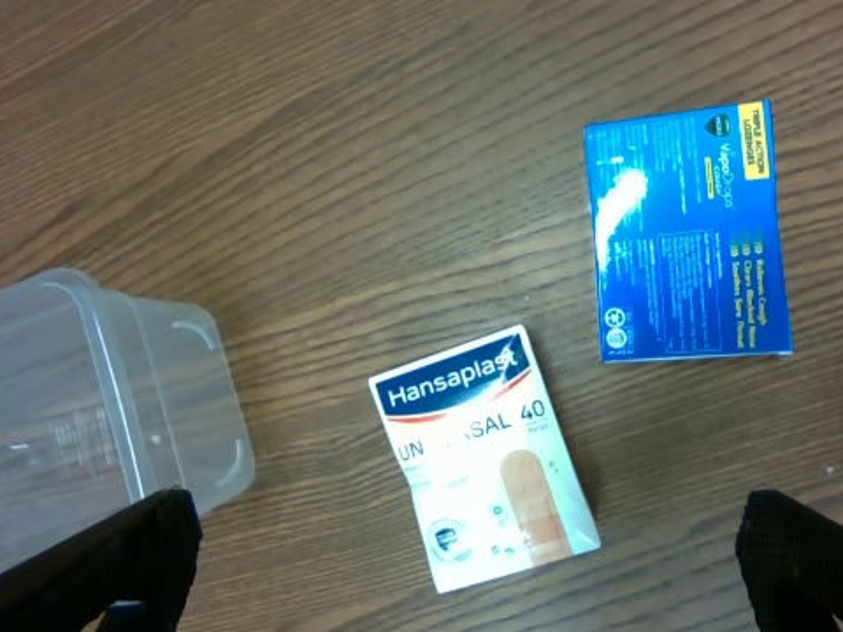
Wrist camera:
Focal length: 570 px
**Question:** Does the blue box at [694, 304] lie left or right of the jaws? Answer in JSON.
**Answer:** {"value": "right"}

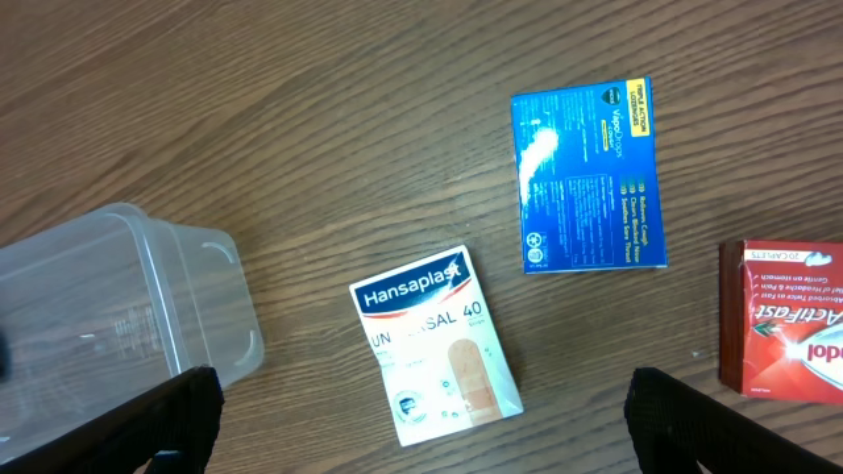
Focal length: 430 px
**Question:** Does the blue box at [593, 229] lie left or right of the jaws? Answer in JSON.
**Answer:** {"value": "right"}

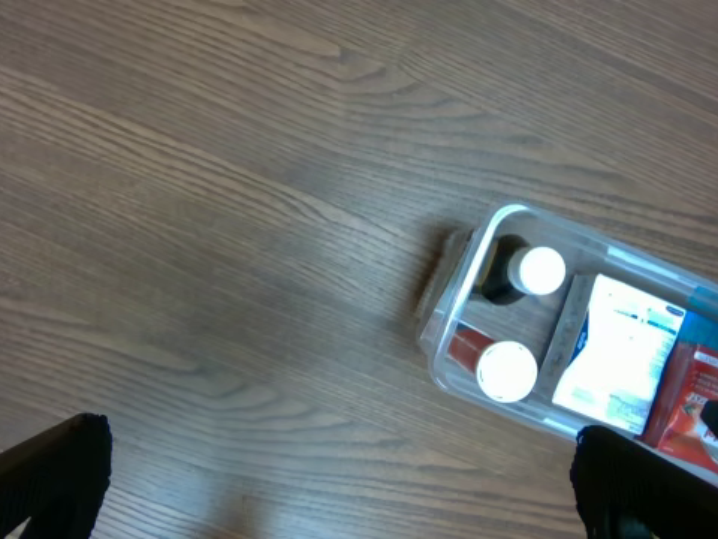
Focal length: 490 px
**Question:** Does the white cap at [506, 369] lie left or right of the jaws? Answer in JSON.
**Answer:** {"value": "right"}

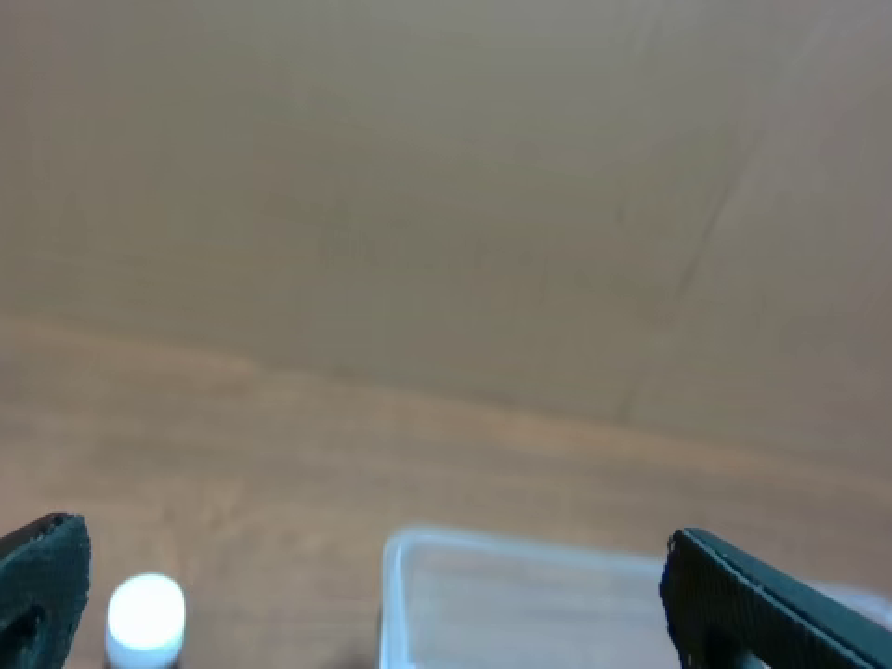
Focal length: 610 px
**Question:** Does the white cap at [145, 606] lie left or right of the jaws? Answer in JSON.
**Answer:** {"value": "left"}

